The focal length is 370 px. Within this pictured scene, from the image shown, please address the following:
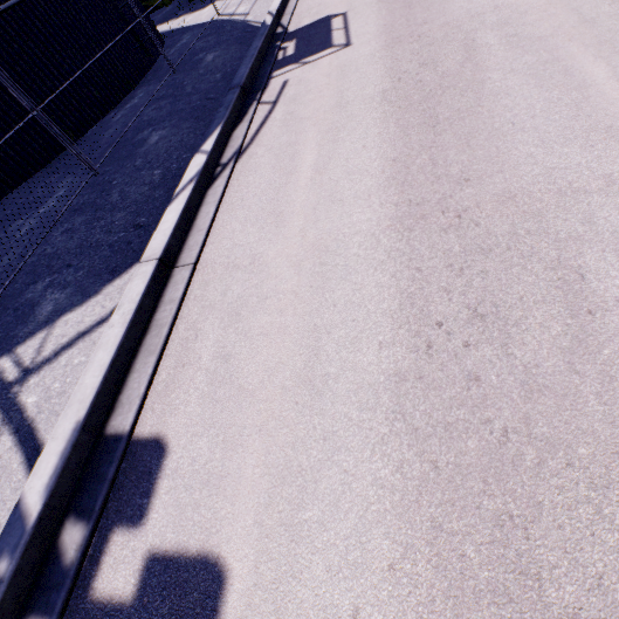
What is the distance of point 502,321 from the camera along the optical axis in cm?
291

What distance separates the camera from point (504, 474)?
2.36 meters

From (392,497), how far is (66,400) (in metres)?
4.16

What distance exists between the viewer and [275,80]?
8.02 metres

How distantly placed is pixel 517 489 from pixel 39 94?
43.2 ft

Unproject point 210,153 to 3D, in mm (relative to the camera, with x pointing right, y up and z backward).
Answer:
(-1691, 2695, -6395)

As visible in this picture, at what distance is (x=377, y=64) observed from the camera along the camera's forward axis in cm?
650

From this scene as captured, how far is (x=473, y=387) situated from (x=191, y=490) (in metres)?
2.39

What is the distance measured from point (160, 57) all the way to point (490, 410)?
52.9 feet

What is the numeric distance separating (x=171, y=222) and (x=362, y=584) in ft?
15.7

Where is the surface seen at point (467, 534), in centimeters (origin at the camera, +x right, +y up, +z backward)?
(96, -134, -229)

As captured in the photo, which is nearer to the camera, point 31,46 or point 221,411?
point 221,411

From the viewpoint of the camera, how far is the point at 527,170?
3682mm

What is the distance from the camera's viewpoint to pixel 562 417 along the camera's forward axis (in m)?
2.40

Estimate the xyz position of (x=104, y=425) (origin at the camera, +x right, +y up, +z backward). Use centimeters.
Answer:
(-202, -113, -395)

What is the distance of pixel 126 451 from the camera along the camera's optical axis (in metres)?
3.74

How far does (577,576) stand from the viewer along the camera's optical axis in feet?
6.53

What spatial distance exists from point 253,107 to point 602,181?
20.9 ft

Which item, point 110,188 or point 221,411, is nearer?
point 221,411

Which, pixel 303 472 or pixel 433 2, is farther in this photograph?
pixel 433 2

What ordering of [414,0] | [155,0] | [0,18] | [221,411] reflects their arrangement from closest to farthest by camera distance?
1. [221,411]
2. [414,0]
3. [0,18]
4. [155,0]

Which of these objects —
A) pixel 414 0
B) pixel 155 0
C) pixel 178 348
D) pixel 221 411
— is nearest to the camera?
pixel 221 411

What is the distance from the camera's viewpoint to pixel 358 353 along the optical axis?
3.29 m
